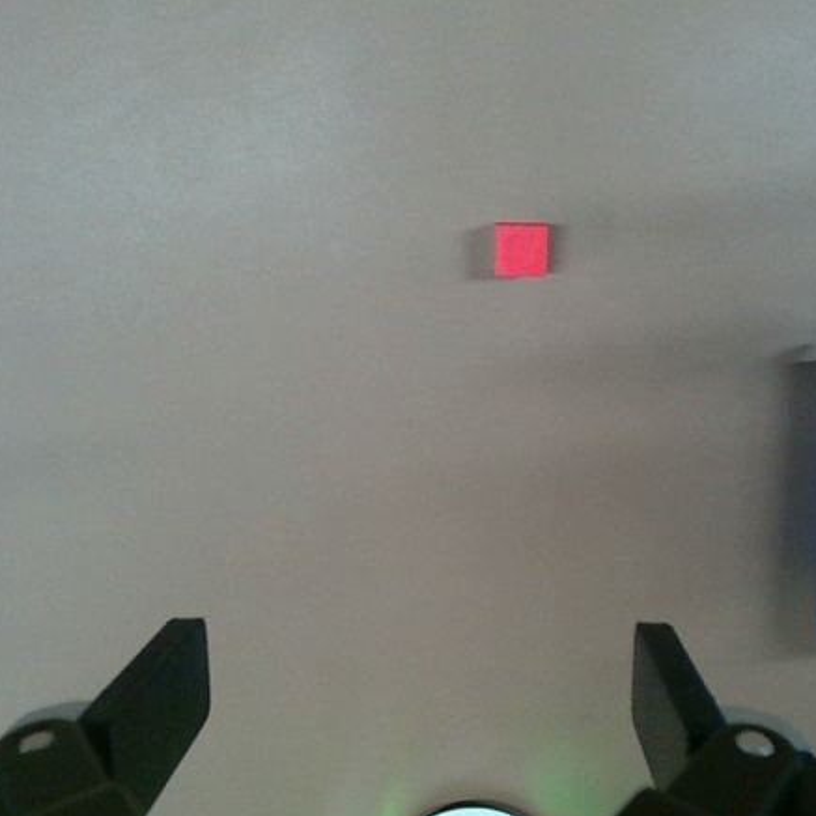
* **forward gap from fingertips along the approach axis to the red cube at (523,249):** 342mm.
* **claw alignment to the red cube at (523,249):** 46mm to the right, 132mm up.
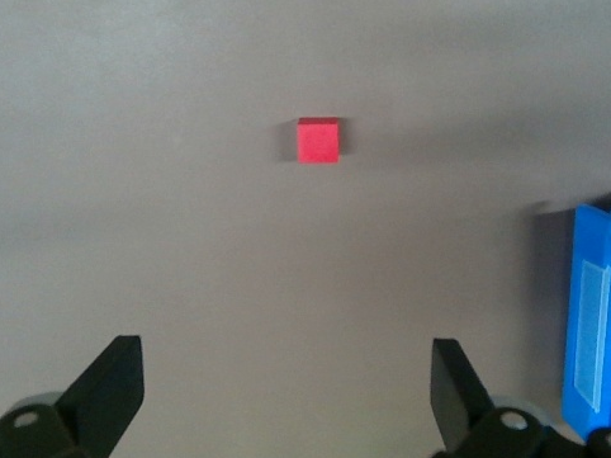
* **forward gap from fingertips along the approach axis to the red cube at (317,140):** 262mm.
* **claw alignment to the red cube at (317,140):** 7mm to the right, 76mm up.
